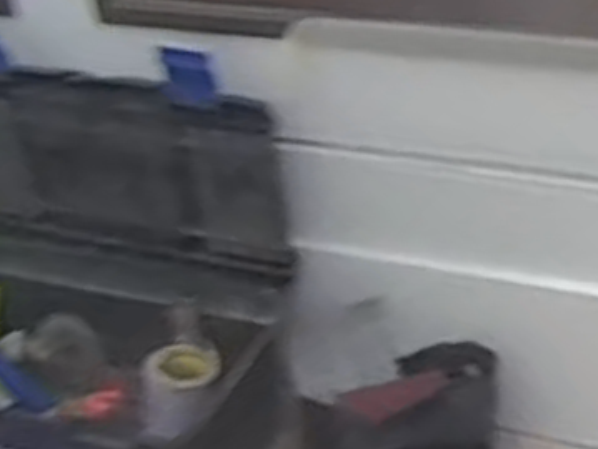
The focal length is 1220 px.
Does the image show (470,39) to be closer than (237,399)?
Yes

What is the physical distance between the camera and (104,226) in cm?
126.0

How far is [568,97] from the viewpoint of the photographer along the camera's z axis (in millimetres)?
992

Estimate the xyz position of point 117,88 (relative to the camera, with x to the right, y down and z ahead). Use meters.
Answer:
(-0.168, -0.127, 1.142)

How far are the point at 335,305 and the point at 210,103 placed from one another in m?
0.227

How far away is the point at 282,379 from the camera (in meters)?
1.182

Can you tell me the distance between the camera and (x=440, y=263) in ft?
3.620

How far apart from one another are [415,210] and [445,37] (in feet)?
0.545

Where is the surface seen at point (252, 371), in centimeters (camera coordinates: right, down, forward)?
(-4.4, 14.0, 116.7)

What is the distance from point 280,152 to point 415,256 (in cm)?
15.6

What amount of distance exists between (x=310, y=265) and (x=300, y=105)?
0.163 meters

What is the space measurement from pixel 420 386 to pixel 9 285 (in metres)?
0.484

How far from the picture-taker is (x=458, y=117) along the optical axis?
40.71 inches

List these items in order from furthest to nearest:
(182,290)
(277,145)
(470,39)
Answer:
(182,290)
(277,145)
(470,39)

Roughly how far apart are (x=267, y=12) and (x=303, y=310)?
0.292m

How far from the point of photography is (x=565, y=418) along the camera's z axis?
1.139 metres

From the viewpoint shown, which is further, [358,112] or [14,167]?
[14,167]

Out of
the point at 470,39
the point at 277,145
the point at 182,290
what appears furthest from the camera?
the point at 182,290

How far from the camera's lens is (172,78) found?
109.9 cm

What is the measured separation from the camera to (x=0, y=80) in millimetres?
1206

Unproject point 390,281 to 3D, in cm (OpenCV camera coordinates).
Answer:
(8.5, 5.3, 113.0)

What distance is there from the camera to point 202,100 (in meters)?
1.095

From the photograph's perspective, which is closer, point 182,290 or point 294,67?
point 294,67
